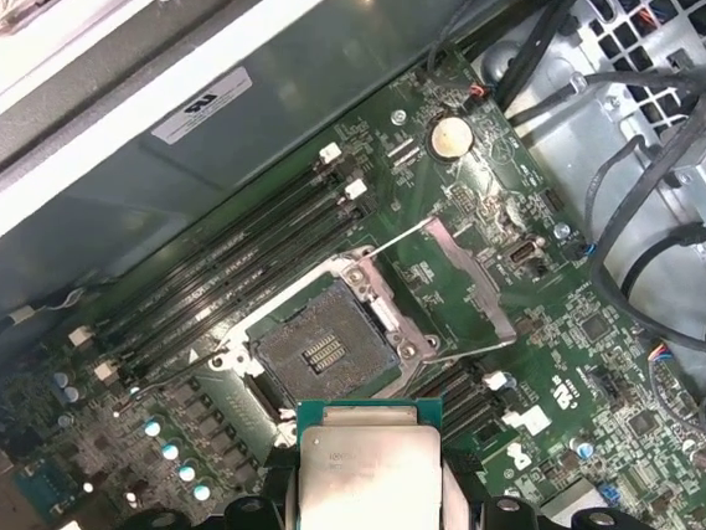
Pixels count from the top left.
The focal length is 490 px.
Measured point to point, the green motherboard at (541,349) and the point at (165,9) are 231 mm apart.
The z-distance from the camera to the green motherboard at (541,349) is 257 mm.
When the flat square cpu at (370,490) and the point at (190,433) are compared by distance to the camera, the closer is the flat square cpu at (370,490).
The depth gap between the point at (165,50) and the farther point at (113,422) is 151 mm.
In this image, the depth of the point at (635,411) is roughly 261 mm.
